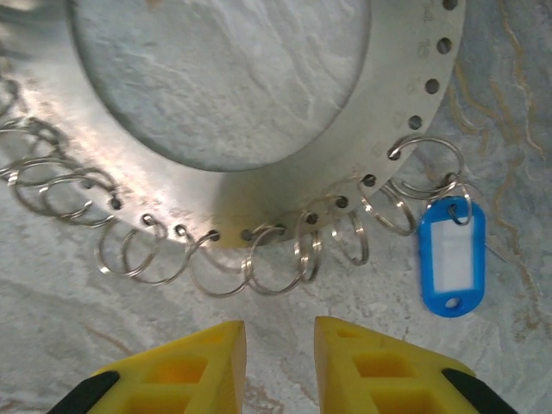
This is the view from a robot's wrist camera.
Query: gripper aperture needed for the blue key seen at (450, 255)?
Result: 2.4 cm.
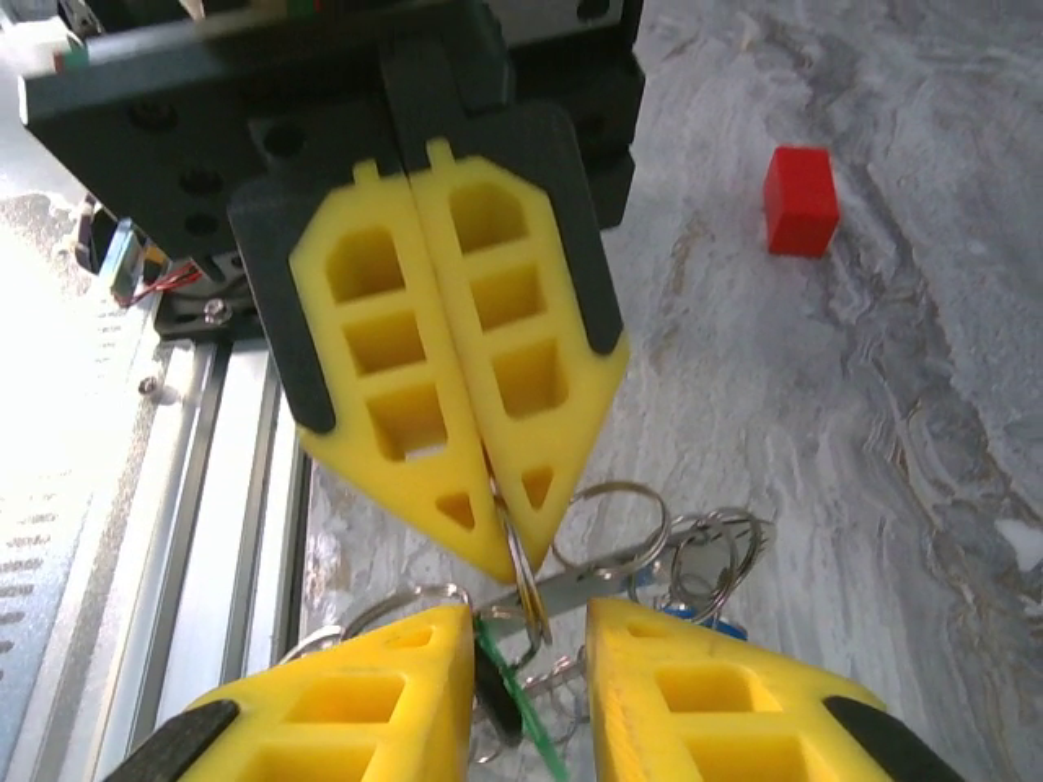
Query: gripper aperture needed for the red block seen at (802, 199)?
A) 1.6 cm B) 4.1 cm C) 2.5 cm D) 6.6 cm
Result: B
